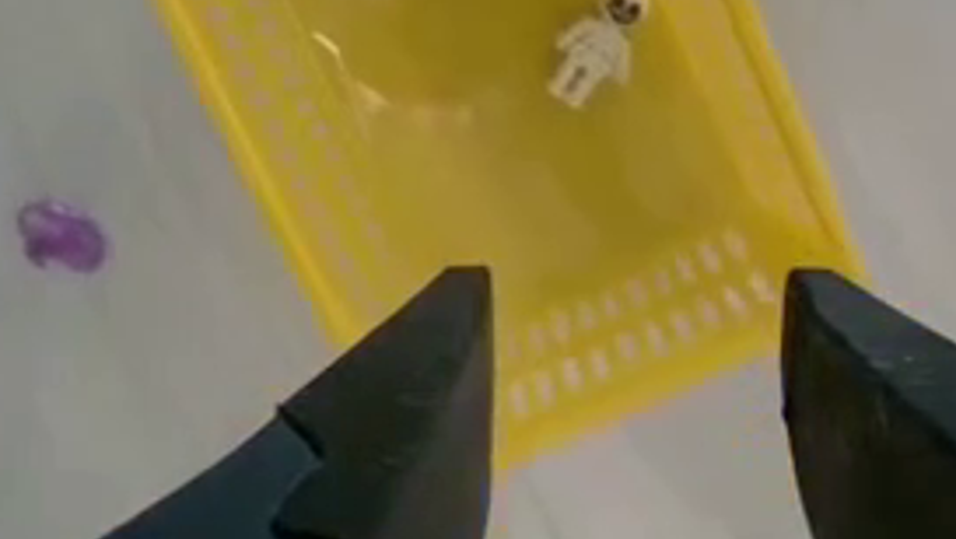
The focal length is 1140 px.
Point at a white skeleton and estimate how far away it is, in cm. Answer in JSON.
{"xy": [600, 47], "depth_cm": 28.6}
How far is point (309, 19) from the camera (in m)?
0.287
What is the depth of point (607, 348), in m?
0.276
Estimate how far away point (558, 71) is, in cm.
29.0
